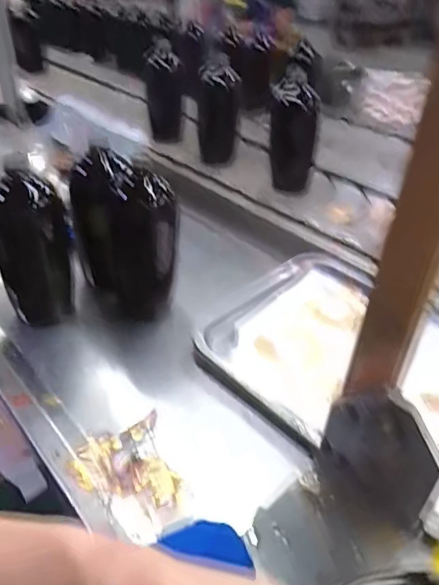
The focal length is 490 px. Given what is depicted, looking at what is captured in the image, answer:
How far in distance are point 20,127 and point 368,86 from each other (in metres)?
0.960

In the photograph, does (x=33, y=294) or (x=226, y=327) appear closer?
(x=226, y=327)

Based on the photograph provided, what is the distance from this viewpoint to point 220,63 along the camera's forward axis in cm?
93.3

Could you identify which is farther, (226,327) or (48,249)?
(48,249)

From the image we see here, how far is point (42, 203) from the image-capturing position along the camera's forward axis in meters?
0.533

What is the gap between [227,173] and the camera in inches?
41.26

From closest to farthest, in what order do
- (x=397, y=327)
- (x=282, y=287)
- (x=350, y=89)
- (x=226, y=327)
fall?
(x=397, y=327) → (x=226, y=327) → (x=282, y=287) → (x=350, y=89)

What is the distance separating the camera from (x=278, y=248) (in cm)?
107.7

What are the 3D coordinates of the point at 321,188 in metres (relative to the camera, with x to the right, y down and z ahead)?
(0.199, -0.202, 0.954)

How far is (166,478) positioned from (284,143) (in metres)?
0.644

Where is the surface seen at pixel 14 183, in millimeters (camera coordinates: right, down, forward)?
(-211, -112, 505)

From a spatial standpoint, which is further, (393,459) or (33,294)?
(33,294)

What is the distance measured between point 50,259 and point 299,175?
0.476 meters

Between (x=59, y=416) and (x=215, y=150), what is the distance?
814 millimetres

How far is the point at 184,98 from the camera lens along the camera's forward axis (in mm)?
1180

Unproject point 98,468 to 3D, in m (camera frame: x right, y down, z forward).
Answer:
(-0.109, 0.159, 0.445)

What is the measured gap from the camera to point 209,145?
3.786 ft

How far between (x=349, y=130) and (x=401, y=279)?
0.990m

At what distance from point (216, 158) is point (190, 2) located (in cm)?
98.4

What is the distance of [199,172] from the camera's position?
903 mm

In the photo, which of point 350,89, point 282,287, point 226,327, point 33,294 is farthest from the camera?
point 350,89

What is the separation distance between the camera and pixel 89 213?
64.0cm

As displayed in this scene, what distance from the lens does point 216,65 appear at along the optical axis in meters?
0.938
